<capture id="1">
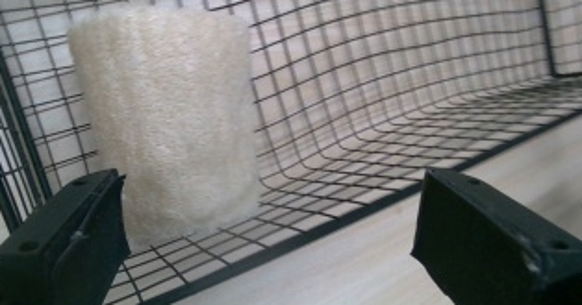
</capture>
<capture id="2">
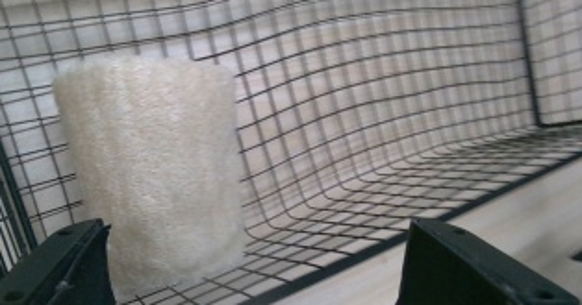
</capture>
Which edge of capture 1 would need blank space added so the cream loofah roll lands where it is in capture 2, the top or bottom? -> top
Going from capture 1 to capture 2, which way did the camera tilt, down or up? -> up
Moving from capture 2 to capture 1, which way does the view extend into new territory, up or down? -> down
